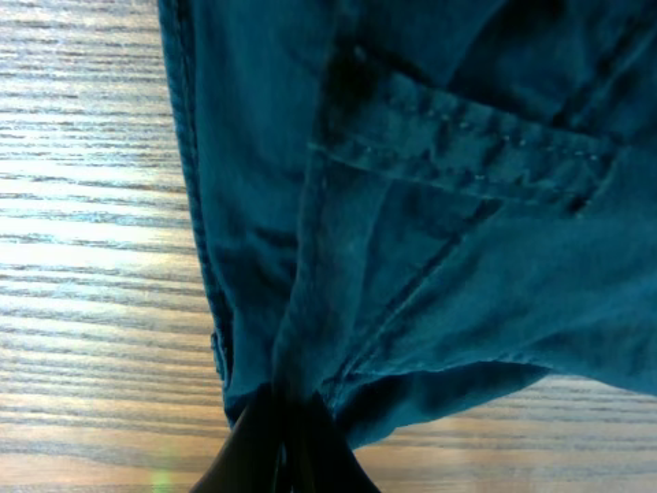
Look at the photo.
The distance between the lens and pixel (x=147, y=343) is 134mm.
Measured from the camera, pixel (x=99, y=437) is 160mm away.
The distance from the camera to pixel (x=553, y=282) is 137mm.
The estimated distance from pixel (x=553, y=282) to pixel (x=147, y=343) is 125mm.
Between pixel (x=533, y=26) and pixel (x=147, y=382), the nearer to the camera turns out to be pixel (x=533, y=26).
